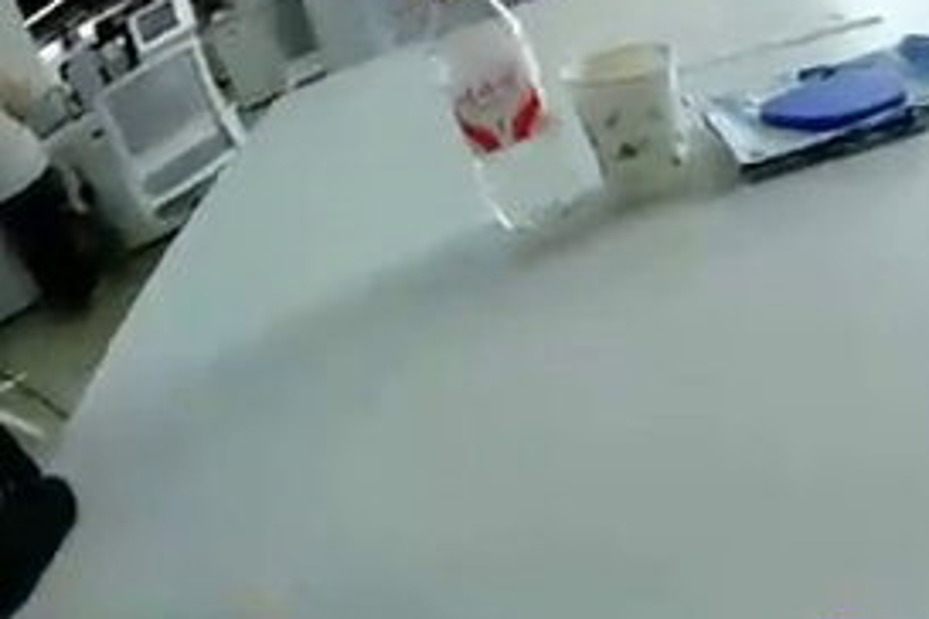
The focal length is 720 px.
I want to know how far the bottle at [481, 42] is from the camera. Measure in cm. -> It's 35.1 cm away.
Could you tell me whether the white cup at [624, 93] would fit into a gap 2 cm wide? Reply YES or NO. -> NO.
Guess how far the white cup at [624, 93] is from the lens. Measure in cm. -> 37.5 cm or so.
